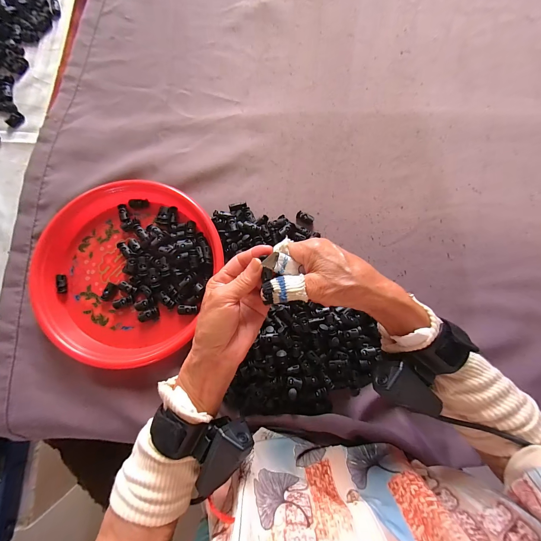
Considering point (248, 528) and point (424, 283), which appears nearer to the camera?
point (248, 528)

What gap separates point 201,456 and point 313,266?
21.0 cm

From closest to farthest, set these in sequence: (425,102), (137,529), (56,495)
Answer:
(137,529), (425,102), (56,495)

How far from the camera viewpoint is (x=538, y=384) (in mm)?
353

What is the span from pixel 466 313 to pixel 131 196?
0.533m

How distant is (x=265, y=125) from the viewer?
415 mm

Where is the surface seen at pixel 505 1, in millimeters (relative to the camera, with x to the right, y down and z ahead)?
(441, -504, 468)

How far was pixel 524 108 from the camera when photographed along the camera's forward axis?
1.416 feet

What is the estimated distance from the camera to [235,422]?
0.242 meters

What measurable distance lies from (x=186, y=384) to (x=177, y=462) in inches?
2.80

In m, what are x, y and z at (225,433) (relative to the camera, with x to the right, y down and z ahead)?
(-0.041, 0.150, 0.229)

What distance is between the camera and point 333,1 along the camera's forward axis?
0.464 m

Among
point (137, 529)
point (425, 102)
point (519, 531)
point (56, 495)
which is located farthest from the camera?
point (56, 495)

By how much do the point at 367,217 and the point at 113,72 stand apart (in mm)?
497

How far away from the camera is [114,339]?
35.1 cm

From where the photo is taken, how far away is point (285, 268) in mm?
248

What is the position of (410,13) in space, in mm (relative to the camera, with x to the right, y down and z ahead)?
(259, -478, 464)

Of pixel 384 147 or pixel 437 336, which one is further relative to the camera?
pixel 384 147

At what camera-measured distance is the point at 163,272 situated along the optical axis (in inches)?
13.85

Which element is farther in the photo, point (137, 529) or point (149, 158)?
point (149, 158)

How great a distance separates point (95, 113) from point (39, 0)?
0.248 meters

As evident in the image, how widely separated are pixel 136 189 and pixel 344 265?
1.077 feet

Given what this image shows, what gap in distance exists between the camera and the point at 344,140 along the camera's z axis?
411mm
